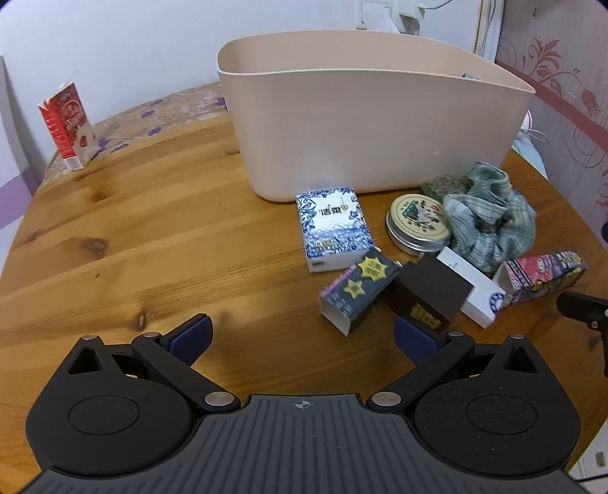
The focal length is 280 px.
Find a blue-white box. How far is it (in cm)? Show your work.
Location: (331, 228)
Edges: (302, 234), (366, 223)
Size in pixels = √((366 - 302)² + (234 - 223)²) = 65 px
Real size ≈ 4.7 cm
Distance = focal length · real size / size in pixels = 280 · 4.7 / 65 = 20.2 cm
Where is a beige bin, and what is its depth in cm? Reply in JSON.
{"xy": [371, 125], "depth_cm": 18.0}
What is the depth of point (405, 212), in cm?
20.6
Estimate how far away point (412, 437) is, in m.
0.05
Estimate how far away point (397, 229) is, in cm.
20.0
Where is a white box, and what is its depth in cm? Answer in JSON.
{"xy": [484, 296], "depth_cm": 16.4}
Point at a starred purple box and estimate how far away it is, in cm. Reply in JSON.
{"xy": [357, 292], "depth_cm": 16.3}
